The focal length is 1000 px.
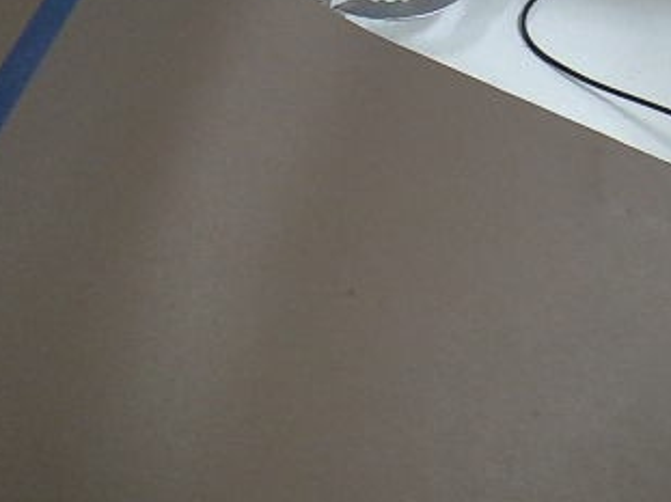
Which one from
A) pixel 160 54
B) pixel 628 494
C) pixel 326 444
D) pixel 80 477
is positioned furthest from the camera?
pixel 160 54

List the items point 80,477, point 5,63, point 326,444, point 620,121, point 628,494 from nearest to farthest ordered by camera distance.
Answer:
point 80,477, point 326,444, point 628,494, point 5,63, point 620,121

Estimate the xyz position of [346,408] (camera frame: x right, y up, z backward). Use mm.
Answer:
(3, -47, -296)

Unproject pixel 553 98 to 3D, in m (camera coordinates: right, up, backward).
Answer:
(0.123, 0.086, -0.568)

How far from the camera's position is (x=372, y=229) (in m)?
0.337

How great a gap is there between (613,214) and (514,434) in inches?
4.34

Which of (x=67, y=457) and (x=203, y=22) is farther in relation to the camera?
(x=203, y=22)

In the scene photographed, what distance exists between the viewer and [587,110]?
570 mm

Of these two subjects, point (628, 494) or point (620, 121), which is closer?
point (628, 494)

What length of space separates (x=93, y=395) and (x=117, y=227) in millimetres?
56

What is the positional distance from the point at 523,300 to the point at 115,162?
5.54 inches

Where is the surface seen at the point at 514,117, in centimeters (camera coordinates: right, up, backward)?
(6.9, 5.1, -38.9)

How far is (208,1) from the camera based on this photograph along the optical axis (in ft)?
1.220

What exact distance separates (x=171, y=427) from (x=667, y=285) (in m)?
0.193

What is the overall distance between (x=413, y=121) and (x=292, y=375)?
4.70 inches

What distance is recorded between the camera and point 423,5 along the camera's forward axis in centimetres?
55.6

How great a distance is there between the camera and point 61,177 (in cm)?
31.1

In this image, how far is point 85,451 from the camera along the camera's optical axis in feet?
0.871

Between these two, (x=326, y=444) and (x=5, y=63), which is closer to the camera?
(x=326, y=444)

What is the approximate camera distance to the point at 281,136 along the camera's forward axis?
34.7cm

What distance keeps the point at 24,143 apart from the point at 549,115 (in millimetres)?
196

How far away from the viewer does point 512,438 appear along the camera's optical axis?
1.008 feet

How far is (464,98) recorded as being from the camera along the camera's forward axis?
0.386m
